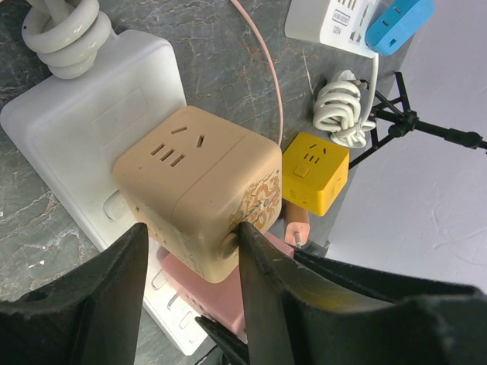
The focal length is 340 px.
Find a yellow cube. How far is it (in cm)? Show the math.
Position in the image: (315, 172)
Edges: (297, 205), (327, 140)
Span in the image = sqrt((327 - 297)^2 + (205 - 140)^2) = 72 px
True span: about 7.7 cm
Distance = focal length * true span / span in the image = 340 * 7.7 / 72 = 36.4 cm
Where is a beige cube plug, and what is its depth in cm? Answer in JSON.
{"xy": [202, 185], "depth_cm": 13.1}
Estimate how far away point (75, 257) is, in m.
0.205
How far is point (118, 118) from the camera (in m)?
0.144
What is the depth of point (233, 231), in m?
0.140
